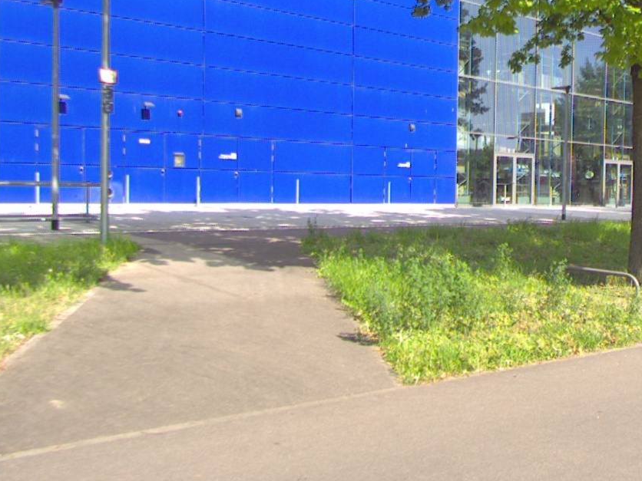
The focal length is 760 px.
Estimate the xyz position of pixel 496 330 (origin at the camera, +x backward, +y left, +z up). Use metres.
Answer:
(-7.09, -1.67, -0.83)

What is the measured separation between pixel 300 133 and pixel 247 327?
19.7m

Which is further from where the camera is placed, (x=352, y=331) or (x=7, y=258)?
(x=7, y=258)

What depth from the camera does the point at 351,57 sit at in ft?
89.3

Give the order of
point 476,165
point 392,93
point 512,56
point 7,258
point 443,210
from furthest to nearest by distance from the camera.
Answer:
point 476,165
point 392,93
point 443,210
point 512,56
point 7,258

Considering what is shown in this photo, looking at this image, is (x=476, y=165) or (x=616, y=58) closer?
(x=616, y=58)

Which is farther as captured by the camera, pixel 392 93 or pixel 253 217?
pixel 392 93

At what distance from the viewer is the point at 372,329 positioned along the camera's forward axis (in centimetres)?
687

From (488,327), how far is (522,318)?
30.8 inches

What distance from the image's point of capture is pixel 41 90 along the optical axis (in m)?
21.7

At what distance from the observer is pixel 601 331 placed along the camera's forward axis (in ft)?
23.4

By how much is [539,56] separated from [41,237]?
9561 mm

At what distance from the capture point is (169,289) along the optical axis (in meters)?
8.61

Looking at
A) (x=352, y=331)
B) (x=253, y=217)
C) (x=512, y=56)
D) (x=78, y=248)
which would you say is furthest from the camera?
(x=253, y=217)

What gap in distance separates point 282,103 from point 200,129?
120 inches

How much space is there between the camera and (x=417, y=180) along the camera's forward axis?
29280mm

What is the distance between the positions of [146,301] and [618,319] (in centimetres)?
498

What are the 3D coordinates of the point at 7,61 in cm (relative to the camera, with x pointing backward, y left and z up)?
(-2116, 809, 451)

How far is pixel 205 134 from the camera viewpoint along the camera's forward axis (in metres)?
24.3

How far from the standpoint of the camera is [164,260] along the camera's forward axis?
1069 cm

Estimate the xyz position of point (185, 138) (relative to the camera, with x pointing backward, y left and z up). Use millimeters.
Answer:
(-23972, 4039, 3004)

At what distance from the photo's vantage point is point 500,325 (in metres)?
7.39

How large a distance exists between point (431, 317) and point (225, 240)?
6.42 metres
